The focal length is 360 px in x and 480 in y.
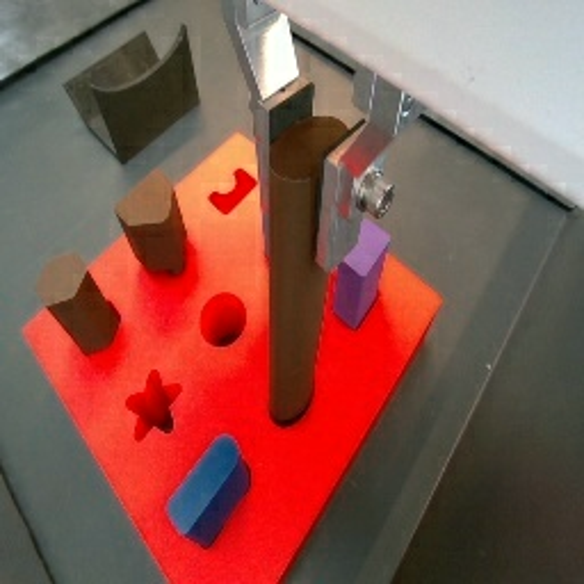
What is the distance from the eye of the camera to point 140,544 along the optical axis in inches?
9.88

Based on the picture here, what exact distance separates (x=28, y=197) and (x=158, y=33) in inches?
10.94

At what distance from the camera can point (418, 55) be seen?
0.069m

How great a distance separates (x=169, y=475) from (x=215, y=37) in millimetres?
485

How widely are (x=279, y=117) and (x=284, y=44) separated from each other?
0.019 metres

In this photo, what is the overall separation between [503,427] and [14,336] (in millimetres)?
407

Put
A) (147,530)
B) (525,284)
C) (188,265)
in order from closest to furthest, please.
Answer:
(147,530) < (188,265) < (525,284)

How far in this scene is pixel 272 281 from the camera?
16.0 centimetres

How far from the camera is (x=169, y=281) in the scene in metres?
0.285

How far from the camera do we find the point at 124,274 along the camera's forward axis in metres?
0.289

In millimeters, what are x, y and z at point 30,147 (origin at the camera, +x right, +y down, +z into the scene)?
(-315, -137, 438)

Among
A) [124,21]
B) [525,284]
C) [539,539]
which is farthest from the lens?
[124,21]

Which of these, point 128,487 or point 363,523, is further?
point 363,523

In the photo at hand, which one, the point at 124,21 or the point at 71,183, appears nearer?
the point at 71,183

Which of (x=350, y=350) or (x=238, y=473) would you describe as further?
(x=350, y=350)

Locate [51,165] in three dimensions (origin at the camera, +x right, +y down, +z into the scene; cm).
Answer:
(-27.9, -11.6, 42.2)

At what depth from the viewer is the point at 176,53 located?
0.411 metres

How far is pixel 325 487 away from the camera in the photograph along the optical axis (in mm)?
219

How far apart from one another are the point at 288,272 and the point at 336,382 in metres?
0.117

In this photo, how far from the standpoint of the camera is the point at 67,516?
0.259m

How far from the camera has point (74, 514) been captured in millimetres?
260

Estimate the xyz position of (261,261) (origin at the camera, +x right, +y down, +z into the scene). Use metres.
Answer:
(-0.020, -0.020, 0.293)

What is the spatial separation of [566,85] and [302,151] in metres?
0.081
